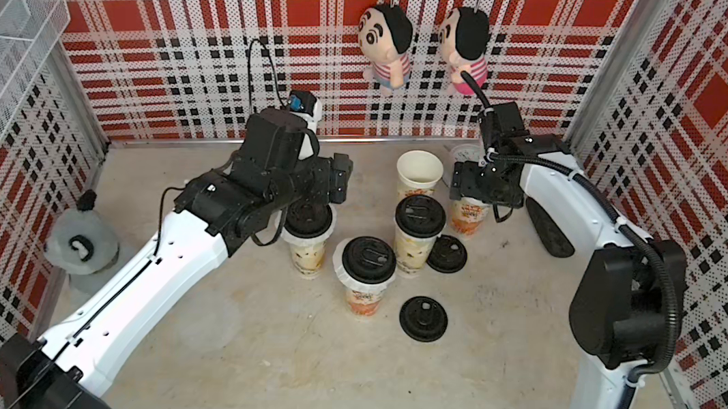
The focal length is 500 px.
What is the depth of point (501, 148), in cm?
70.3
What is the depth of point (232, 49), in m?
1.086
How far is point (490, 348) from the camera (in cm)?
90.8
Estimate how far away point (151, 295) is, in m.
0.457
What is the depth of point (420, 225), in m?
0.862
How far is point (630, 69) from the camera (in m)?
1.066
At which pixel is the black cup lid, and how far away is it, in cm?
(310, 217), 86.3 cm
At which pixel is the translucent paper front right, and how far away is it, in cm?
(344, 275), 80.9 cm
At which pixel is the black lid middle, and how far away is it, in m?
(368, 258), 0.811 m
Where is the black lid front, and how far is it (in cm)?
(424, 319), 92.6 cm
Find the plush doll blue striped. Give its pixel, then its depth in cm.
(384, 41), 93.3 cm
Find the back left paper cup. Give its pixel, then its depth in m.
(417, 170), 0.977 m
